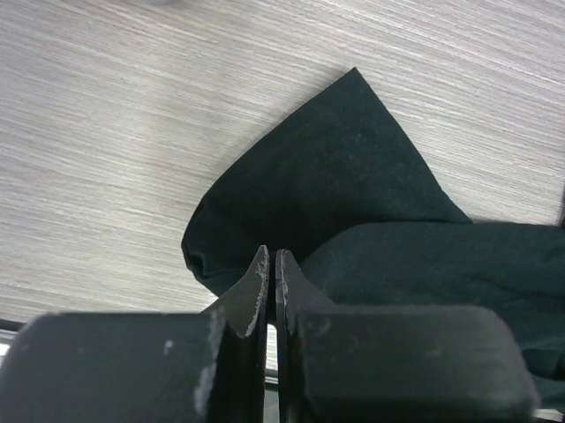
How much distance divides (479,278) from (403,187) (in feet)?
0.395

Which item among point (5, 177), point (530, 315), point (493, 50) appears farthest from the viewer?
point (530, 315)

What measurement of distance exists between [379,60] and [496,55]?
110mm

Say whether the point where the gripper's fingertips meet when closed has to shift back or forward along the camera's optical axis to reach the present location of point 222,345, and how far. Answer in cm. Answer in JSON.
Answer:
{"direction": "back", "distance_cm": 11.2}

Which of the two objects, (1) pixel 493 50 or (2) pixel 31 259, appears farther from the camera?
(1) pixel 493 50

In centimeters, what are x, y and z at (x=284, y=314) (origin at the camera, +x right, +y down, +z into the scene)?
(0.0, 2.3, 8.1)

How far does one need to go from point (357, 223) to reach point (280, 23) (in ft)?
0.588

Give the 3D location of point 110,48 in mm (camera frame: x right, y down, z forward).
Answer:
(-134, -129, 266)

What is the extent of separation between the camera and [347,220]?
0.305m

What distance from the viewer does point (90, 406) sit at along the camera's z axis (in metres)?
0.029

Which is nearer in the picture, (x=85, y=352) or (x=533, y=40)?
(x=85, y=352)

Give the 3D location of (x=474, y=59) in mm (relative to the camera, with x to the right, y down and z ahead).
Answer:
(170, -137, 304)

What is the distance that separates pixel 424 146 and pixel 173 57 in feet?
0.743

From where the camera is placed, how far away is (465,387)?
30 mm

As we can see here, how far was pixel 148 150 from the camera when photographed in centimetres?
28.2

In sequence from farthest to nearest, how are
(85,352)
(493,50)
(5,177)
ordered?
(493,50) > (5,177) > (85,352)

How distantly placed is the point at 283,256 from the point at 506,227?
0.956ft

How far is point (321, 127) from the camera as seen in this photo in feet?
0.948

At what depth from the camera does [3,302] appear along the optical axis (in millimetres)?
286

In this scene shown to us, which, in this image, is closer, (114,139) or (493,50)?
(114,139)

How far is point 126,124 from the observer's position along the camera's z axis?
27.7 centimetres

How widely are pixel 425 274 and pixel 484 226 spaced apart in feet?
0.243

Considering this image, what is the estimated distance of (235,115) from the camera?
0.939 feet

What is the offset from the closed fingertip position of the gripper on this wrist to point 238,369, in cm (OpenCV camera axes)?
(-0.3, 0.5, -9.8)

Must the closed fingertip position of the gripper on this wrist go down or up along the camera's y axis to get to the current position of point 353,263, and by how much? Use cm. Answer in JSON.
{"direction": "down", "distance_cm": 2.6}

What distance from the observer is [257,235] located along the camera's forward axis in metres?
0.297

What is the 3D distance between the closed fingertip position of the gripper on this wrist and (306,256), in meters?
0.160
